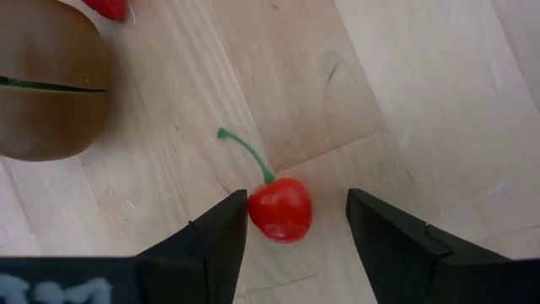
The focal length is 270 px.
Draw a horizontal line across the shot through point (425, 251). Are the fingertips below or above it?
above
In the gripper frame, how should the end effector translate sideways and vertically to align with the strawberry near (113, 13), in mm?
left 81 mm, then up 72 mm
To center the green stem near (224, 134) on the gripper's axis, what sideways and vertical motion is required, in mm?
left 31 mm, then up 22 mm
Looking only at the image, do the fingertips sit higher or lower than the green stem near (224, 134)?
lower
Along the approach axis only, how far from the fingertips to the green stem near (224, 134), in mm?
18 mm
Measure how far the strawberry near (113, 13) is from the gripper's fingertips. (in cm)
11.5 cm
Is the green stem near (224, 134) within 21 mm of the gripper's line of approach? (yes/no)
no
